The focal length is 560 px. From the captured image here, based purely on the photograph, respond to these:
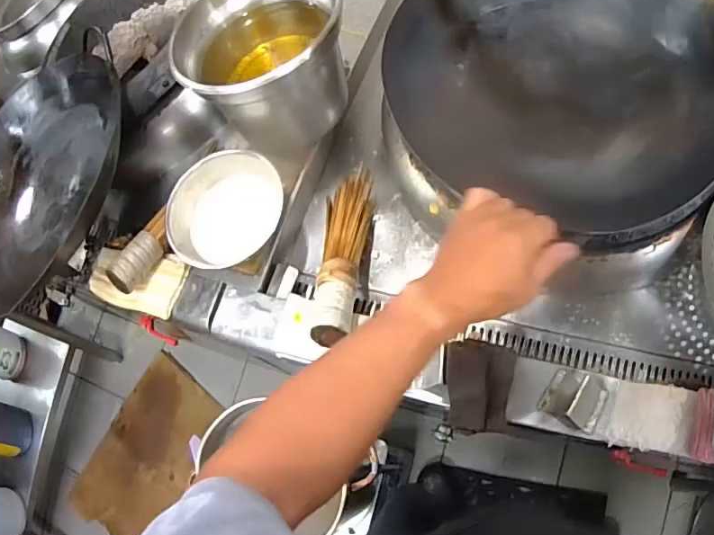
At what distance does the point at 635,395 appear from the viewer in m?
0.576

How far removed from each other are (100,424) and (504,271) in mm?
1648

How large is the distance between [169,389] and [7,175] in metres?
0.849

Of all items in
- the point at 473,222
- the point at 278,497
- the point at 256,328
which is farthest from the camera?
the point at 256,328

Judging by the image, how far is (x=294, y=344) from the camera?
70.7cm

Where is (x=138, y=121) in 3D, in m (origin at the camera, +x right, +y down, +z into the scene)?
(-0.376, -0.242, 0.866)

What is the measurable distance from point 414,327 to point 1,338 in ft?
5.389

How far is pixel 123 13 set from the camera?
3.467 feet

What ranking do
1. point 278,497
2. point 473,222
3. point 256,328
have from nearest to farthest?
point 278,497 < point 473,222 < point 256,328

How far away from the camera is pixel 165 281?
2.565ft

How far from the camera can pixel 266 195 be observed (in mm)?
724

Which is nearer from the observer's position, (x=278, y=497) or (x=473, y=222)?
(x=278, y=497)

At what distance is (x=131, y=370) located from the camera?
5.556 feet

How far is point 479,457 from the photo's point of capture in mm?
1332

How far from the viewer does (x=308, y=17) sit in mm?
740

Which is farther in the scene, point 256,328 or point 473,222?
point 256,328

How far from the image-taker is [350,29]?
0.881 m

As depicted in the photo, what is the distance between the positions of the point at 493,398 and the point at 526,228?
8.24 inches

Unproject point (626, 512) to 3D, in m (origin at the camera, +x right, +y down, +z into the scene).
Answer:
(0.662, 0.634, 1.185)

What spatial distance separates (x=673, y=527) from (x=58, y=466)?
1905 millimetres

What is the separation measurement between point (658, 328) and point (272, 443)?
0.537 metres

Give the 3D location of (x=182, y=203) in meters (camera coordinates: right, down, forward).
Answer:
(-0.249, -0.089, 0.756)
